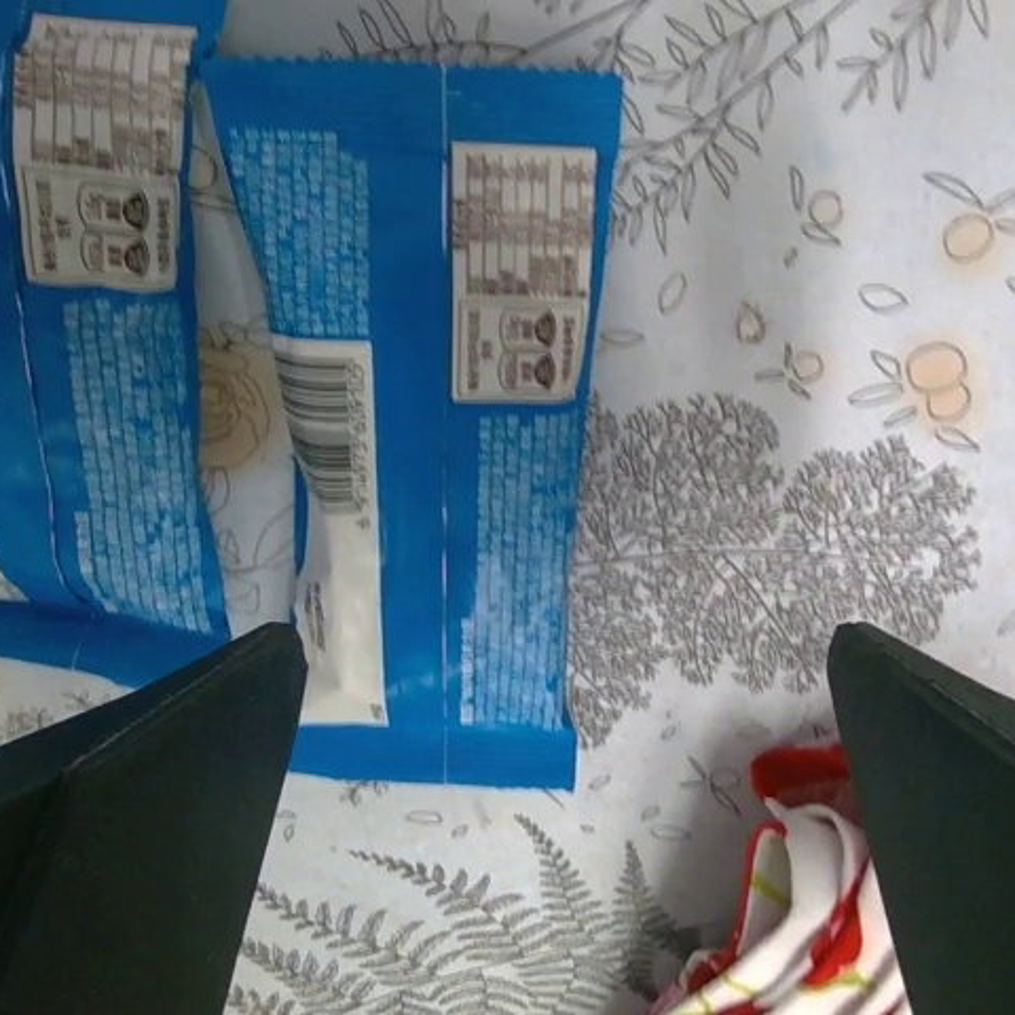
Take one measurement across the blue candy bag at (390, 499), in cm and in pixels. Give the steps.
True span ≈ 14.1 cm
Endpoints: (376, 777), (412, 65)
Span in pixels = √((412 - 376)² + (777 - 65)²) = 713 px
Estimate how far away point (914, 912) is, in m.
0.113
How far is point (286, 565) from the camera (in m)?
0.190
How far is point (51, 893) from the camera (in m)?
0.077
